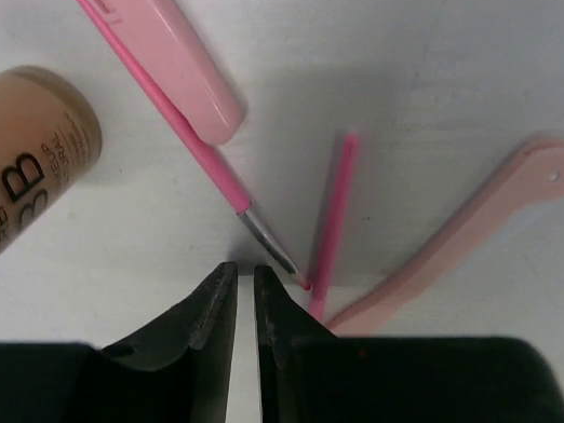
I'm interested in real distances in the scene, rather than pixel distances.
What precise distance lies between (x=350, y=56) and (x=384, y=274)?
0.231ft

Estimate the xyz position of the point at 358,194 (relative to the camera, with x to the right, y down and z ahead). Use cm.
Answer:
(2.2, -0.5, 12.4)

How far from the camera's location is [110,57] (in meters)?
0.11

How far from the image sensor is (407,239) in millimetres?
130

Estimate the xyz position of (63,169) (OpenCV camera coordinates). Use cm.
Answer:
(-5.6, -1.1, 10.5)

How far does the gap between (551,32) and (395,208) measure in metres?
0.06

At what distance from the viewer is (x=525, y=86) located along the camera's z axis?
0.333ft

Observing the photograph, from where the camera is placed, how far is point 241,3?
0.10m

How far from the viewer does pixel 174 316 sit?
93mm

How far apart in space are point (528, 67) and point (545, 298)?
0.07m

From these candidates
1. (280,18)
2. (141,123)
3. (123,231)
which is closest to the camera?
(280,18)

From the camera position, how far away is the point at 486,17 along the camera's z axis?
95mm

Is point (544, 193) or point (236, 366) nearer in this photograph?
point (544, 193)

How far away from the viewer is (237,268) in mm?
145

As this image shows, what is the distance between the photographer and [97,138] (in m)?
0.12

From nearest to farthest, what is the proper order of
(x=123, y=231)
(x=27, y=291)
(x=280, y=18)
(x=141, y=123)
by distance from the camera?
(x=280, y=18)
(x=141, y=123)
(x=123, y=231)
(x=27, y=291)

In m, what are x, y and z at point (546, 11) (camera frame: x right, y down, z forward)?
(0.056, -0.042, 0.093)

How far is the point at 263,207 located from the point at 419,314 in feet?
0.22

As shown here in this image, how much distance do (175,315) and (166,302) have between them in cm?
7.4

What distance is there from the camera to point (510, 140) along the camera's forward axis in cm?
10.9

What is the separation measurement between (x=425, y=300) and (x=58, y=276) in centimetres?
13.9

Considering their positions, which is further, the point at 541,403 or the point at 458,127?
the point at 458,127

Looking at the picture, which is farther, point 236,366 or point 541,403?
point 236,366
